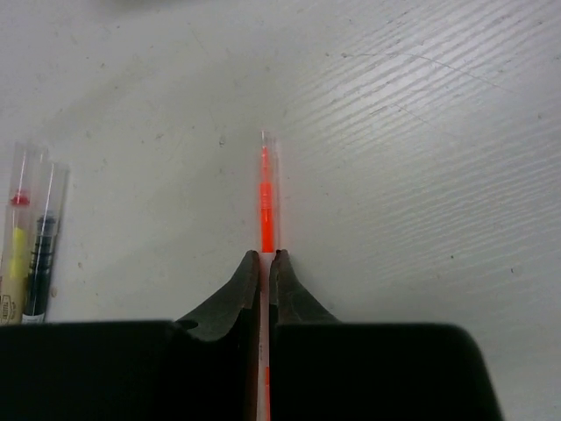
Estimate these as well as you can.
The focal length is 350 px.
Taking depth into account, what's the distance between the orange pen located at (265, 197) and the desk located at (394, 132), in m? Roughly is fine. Number only. 0.06
does the desk located at (394, 132) sit further than 0.24 m away from the lens
Write 1 for yes and 0 for no. 0
The orange pen located at (265, 197) — depth, in m? Roughly is fine. Number only. 0.15
Tell me the distance between the spot at pixel (105, 388) and the spot at pixel (147, 115). (in m) Roughly is fine. Number only. 0.16
camera-to-spot at pixel (107, 126) minus camera-to-spot at pixel (435, 196), in m? Roughly is fine. Number only. 0.04
